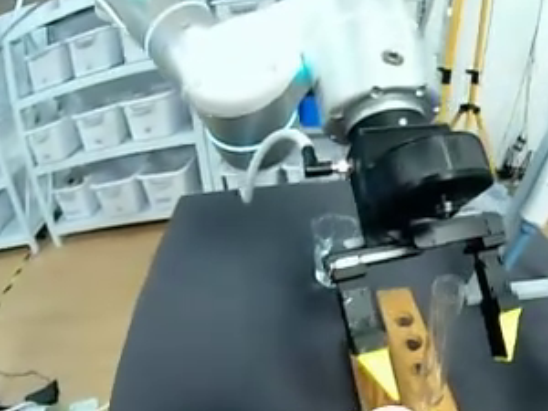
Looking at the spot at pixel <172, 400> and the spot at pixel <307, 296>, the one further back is the spot at pixel <307, 296>.
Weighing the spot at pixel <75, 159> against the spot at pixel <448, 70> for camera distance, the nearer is the spot at pixel <448, 70>.
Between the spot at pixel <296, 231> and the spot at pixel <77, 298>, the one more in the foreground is the spot at pixel <296, 231>.
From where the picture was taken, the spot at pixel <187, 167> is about 2.1 m away.
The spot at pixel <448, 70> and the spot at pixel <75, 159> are 2.0 m apart.
